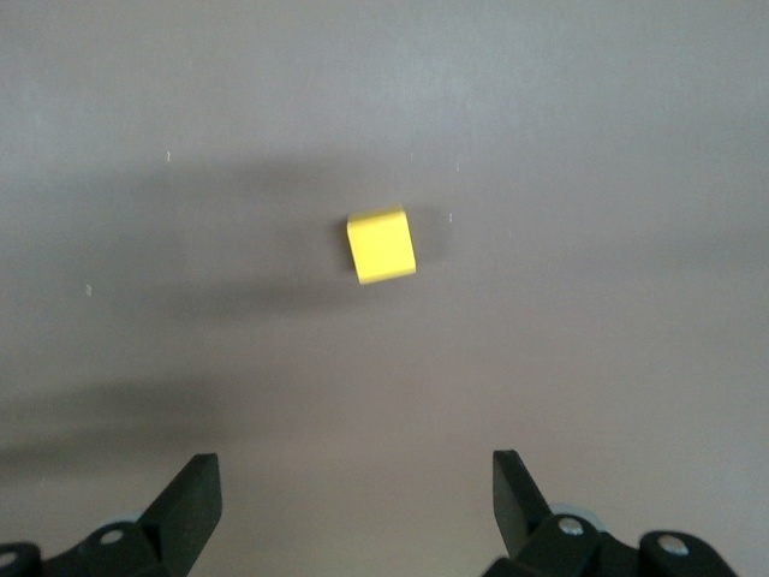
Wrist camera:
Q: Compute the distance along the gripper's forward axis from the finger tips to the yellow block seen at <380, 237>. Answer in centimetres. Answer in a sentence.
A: Along where the gripper points, the separation between its tips and the yellow block seen at <380, 237> is 23.5 centimetres.
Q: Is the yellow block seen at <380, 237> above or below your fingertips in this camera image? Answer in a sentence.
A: In the camera image, the yellow block seen at <380, 237> is above the fingertips.
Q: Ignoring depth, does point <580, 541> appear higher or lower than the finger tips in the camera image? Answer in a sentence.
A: Point <580, 541> is lower in the camera image.
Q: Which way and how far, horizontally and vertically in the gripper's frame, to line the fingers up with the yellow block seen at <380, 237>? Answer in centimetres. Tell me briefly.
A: You'd move 0.7 centimetres to the right and 7.7 centimetres up.
